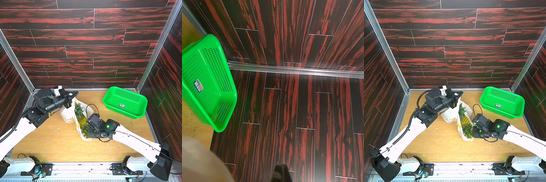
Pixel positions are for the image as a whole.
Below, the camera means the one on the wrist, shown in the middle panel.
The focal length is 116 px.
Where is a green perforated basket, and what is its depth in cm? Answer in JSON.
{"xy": [202, 83], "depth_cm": 54.2}
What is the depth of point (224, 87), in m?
0.666
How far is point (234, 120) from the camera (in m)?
0.733
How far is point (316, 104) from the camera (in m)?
0.749
